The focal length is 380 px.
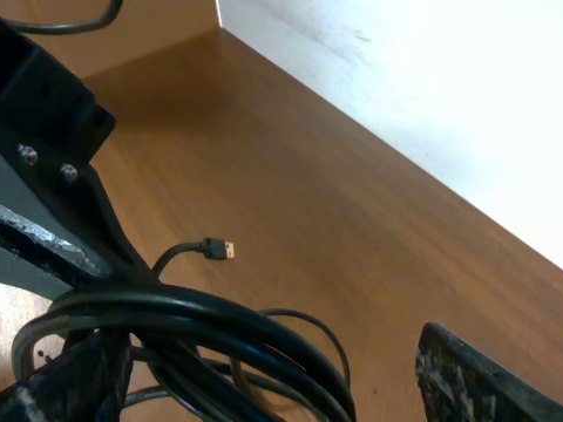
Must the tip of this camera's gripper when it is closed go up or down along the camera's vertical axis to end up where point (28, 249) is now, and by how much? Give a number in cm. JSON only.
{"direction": "up", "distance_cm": 2.3}

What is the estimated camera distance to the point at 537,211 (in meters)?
0.546

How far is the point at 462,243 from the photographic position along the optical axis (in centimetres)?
59.0

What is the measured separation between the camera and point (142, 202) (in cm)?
65.9

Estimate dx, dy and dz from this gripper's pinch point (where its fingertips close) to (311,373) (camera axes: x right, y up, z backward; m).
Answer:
(0.010, -0.012, -0.015)

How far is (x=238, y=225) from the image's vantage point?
24.53 inches

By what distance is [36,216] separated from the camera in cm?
10.7

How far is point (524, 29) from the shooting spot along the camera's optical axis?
1.461ft

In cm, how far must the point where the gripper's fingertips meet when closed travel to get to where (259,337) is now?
1.0

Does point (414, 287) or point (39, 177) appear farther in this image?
point (414, 287)

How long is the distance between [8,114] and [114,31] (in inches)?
35.49

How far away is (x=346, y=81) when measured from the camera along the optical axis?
2.442 feet

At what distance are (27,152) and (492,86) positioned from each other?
21.78 inches

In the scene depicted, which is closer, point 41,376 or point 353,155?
point 41,376

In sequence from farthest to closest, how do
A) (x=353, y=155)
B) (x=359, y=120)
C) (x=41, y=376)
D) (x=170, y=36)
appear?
(x=170, y=36) > (x=359, y=120) > (x=353, y=155) > (x=41, y=376)

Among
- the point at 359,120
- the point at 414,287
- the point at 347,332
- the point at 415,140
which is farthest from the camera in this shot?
the point at 359,120

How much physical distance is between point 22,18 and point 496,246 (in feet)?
3.254

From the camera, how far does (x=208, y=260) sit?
58.2 cm

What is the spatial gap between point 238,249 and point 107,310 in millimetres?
491

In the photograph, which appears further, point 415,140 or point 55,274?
point 415,140

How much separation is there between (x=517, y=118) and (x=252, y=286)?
16.78 inches

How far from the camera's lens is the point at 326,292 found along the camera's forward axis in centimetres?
54.4

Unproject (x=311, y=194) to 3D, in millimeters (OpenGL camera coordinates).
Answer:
(51, 29, -661)

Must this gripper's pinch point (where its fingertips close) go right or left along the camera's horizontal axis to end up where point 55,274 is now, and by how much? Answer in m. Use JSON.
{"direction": "left", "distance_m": 0.063}

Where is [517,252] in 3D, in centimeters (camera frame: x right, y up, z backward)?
(35.6, -6.3, -57.6)

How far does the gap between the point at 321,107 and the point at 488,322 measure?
0.513 meters

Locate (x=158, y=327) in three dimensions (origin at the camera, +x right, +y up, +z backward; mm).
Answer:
(-33, -32, -102)
